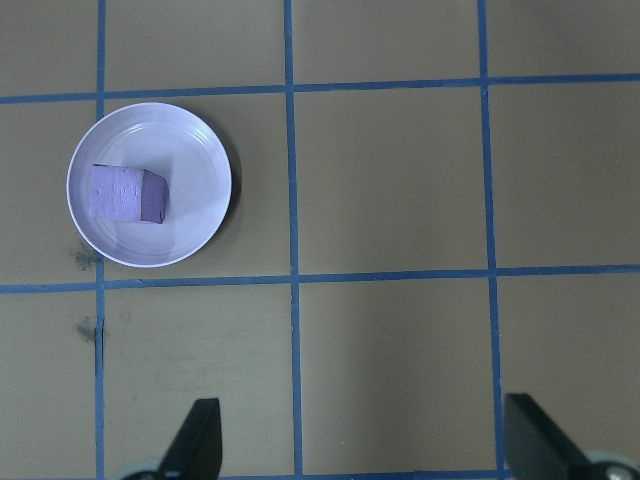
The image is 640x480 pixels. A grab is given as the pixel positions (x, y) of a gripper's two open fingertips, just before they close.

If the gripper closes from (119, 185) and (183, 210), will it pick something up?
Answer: No

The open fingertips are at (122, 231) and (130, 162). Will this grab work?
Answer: Yes

